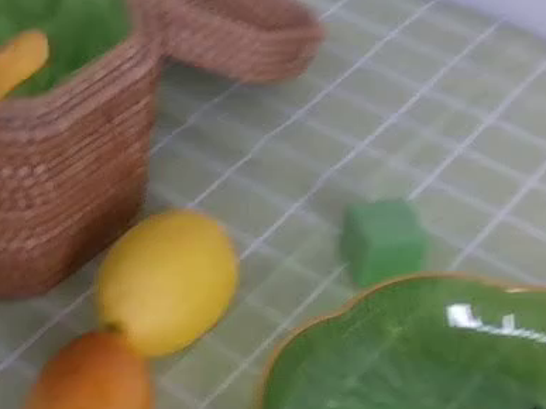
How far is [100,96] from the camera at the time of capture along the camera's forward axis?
0.62 metres

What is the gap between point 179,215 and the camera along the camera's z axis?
25.98 inches

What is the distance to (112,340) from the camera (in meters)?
0.61

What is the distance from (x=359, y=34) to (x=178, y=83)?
14.9 cm

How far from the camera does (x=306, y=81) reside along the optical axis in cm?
88.2

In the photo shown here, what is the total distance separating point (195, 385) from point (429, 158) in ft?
0.82

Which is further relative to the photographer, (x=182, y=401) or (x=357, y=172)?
(x=357, y=172)

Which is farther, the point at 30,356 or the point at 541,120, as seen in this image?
the point at 541,120

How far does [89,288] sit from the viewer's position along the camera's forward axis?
70.0 centimetres

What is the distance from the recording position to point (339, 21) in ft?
3.10

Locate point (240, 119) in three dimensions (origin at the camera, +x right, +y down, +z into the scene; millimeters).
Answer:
(-21, -56, 841)

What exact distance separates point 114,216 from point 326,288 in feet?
0.41

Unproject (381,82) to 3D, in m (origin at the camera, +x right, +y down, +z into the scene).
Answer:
(0.072, -0.083, 0.893)

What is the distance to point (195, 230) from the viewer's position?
0.65 metres

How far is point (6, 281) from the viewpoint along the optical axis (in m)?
0.67

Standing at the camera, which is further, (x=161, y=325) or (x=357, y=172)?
(x=357, y=172)

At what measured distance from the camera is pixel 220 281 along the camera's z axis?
653 millimetres

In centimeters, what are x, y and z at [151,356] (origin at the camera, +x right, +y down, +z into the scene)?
(-6.1, 7.8, 65.1)

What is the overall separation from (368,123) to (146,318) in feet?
0.91

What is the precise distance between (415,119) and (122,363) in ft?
1.10

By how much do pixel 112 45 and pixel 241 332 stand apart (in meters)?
0.17
